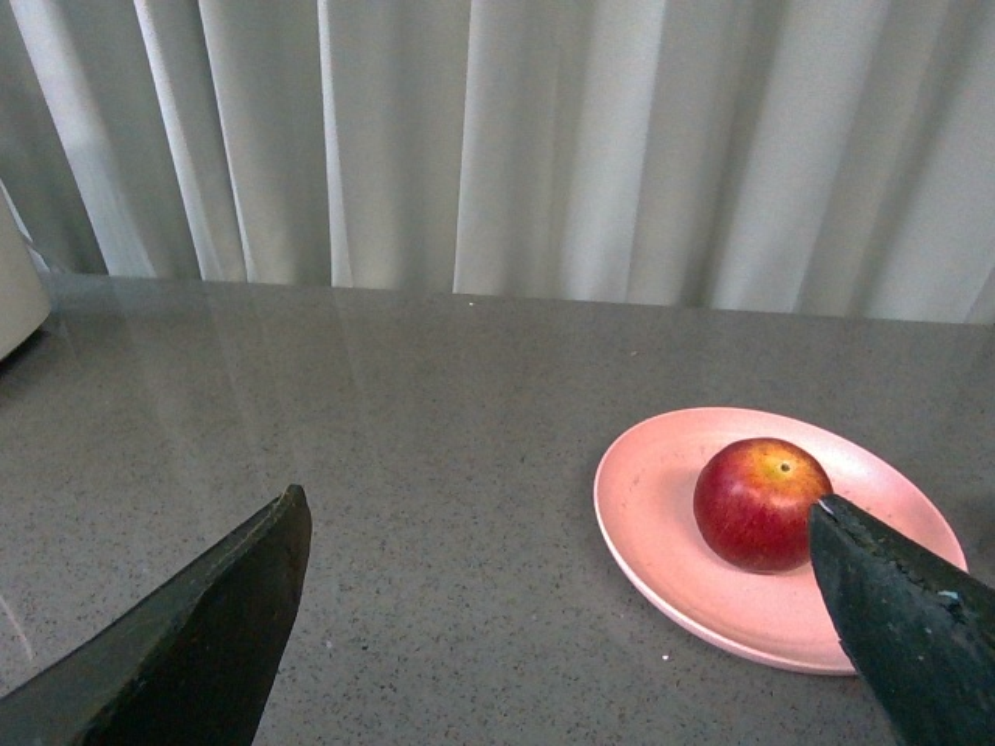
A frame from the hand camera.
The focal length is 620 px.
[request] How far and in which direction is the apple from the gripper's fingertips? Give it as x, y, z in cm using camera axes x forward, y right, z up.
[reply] (25.2, 14.1, -4.0)
